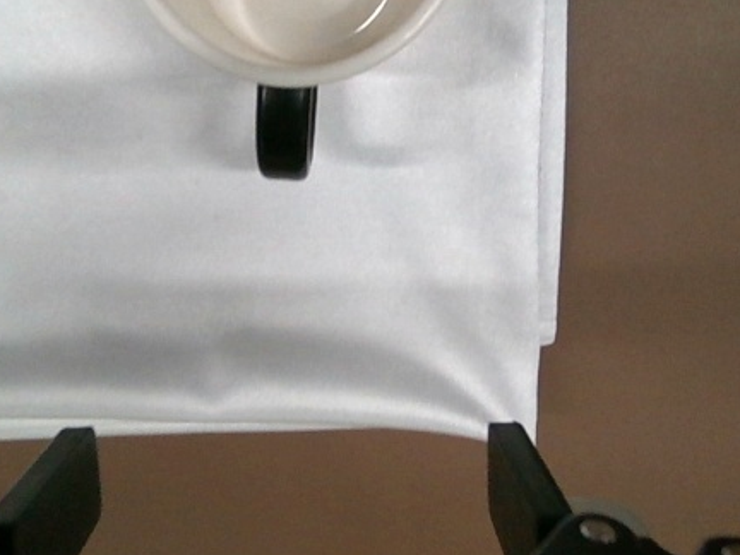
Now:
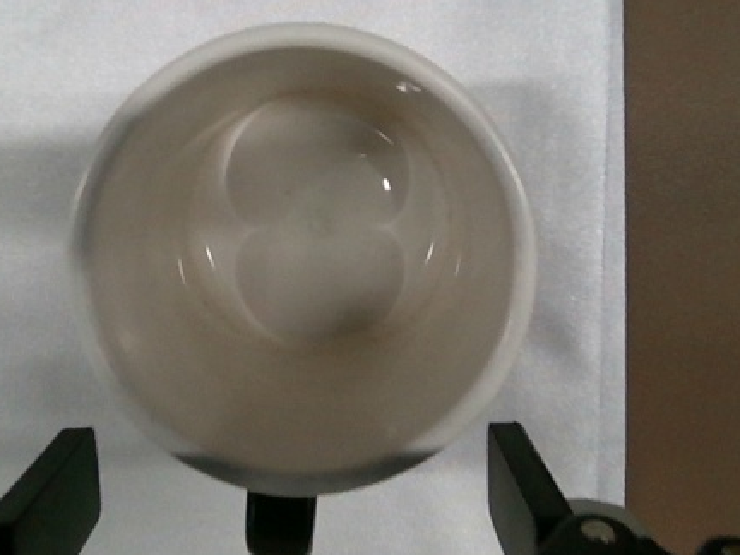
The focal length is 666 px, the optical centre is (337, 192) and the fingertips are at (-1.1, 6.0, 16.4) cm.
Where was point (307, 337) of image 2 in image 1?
[300, 49]
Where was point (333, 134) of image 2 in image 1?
out of view
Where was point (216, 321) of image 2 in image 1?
[225, 30]
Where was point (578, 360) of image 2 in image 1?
[523, 57]
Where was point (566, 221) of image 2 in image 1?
out of view
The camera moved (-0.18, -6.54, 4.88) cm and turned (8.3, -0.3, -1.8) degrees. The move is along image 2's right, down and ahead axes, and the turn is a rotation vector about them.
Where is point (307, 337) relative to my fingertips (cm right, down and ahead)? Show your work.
Same point in image 1: (300, 49)
Lens distortion: small
Without the rotation = (300, 49) rotated by (-8.3, 0.3, 1.8) degrees = (307, 147)
Parallax in y = 147 - 337 = -190 px
Pixels from centre = 147 - 192 = -45 px
Depth = (focal length × move down - pixels from centre × move ahead) / parallax = (666 × (-6.54) - (-45) × 4.88) / (-190) = (-4355.64 - (-219.6)) / (-190) = -4136.04 / (-190) = 21.8 cm
Right of the camera = (x - centre x) × depth / focal length = (307 - 337) × 21.8 / 666 = -1.0 cm
Down from the camera = (y - centre y) × depth / focal length = (337 - 192) × 21.8 / 666 = 4.7 cm
Offset = (right, down, depth) - fingertips = (-1.0, 4.7, 21.8) - (-1.1, 6.0, 16.4) = (0.1, -1.3, 5.4) cm
If I closed now, would that point be between the fingertips? no
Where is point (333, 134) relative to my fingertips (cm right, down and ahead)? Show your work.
Same point in image 1: out of view, so can't triangulate
Depth by eye ≈ 21.5 cm
Right of the camera = (x - centre x) × depth / focal length = (333 - 337) × 21.5 / 666 = -0.1 cm
Down from the camera = (y - centre y) × depth / focal length = (134 - 192) × 21.5 / 666 = -1.9 cm
Offset = (right, down, depth) - fingertips = (-0.1, -1.9, 21.5) - (-1.1, 6.0, 16.4) = (1.0, -7.9, 5.1) cm
If I closed now, would that point be between the fingertips? no
